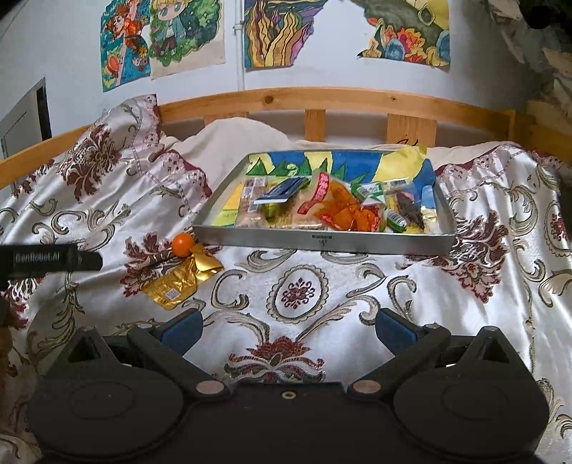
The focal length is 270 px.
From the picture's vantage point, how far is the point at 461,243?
291 millimetres

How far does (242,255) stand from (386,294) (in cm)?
19.4

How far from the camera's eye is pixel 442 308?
0.20 meters

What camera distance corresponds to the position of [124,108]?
0.46 m

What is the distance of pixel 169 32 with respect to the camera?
0.53 metres

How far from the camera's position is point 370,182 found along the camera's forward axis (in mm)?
425

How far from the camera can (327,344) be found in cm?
19.0

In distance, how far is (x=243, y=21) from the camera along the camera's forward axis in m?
0.50

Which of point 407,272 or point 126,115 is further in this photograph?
point 126,115

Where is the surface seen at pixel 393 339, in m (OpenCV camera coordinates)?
(0.045, 0.040, 0.106)

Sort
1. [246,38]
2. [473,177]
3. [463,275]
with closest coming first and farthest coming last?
[463,275] < [473,177] < [246,38]

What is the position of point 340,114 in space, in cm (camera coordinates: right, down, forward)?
(11.9, -30.7, 56.2)

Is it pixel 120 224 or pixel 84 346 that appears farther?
pixel 120 224

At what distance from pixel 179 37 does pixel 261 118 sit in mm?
386

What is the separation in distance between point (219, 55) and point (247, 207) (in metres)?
0.51

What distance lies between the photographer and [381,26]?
451 mm

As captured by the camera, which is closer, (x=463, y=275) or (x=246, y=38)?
(x=463, y=275)

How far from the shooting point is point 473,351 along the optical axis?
63 mm

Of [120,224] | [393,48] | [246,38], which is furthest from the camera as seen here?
[246,38]

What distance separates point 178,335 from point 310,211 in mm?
275

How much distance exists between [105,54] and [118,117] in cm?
50.8

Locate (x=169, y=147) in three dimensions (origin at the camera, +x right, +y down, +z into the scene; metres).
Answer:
(-0.280, -0.232, 0.553)

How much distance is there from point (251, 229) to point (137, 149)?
0.38m
